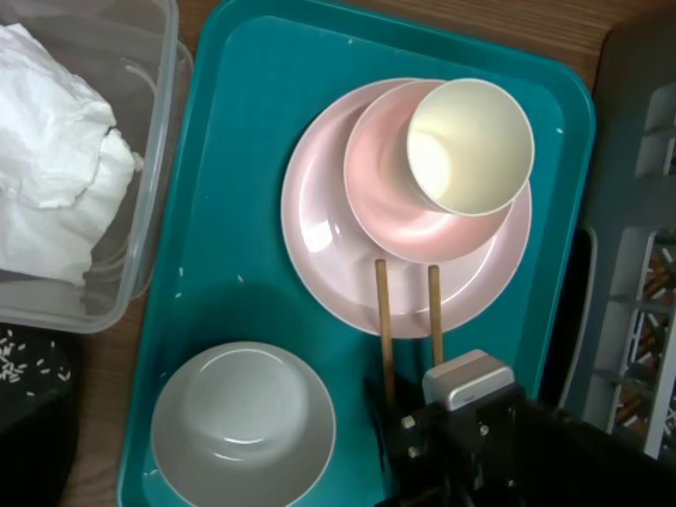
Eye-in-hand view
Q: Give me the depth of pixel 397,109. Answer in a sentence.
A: The depth is 12 inches.
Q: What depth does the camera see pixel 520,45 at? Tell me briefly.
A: About 15 inches from the camera.
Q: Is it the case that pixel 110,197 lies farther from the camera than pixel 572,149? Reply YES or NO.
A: NO.
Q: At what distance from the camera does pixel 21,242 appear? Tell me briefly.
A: Roughly 11 inches from the viewpoint.
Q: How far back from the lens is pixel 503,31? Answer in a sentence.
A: The camera is 14 inches from pixel 503,31.
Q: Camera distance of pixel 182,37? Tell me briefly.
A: Somewhere near 13 inches.
